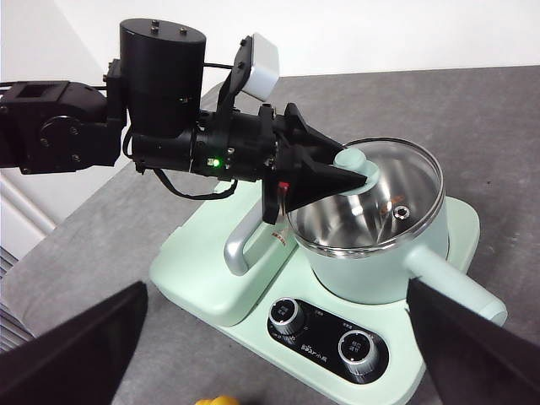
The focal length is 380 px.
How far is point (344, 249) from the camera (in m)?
0.334
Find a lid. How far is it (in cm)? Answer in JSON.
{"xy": [389, 223], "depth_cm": 35.8}
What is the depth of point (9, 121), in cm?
27.4
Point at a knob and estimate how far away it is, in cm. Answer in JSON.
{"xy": [285, 315], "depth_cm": 39.3}
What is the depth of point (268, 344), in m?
0.399
